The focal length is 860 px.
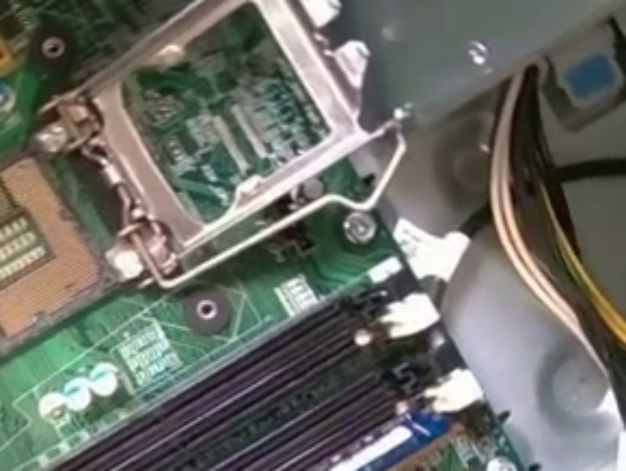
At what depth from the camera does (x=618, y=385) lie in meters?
0.23

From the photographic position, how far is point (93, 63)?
0.21 meters

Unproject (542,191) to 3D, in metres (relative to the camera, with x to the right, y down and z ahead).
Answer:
(0.056, -0.010, 0.225)

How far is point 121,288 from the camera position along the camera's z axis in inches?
8.17

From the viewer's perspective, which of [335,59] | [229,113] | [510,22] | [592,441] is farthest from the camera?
[592,441]

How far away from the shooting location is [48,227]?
0.20m

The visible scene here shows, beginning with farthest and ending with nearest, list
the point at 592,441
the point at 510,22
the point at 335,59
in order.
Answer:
the point at 592,441, the point at 335,59, the point at 510,22

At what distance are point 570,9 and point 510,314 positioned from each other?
0.12 m

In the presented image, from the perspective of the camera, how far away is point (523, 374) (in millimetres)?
237

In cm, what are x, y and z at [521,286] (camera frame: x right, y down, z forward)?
(5.4, 1.4, 23.8)

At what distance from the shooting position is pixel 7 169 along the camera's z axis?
20.1 centimetres

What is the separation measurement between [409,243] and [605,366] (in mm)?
59

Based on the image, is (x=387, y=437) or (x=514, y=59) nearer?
(x=514, y=59)

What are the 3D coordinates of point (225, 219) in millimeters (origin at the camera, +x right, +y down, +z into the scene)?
(-20, -4, 198)

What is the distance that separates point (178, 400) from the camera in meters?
0.20

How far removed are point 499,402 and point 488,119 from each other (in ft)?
0.25

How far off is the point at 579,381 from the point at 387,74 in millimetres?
104

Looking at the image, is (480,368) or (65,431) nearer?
(65,431)

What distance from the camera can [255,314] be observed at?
21.4cm

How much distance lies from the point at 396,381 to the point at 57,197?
9.3 cm

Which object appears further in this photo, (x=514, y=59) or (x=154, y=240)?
(x=154, y=240)

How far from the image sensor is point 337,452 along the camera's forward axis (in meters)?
0.20

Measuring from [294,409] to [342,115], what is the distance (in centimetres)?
7.1
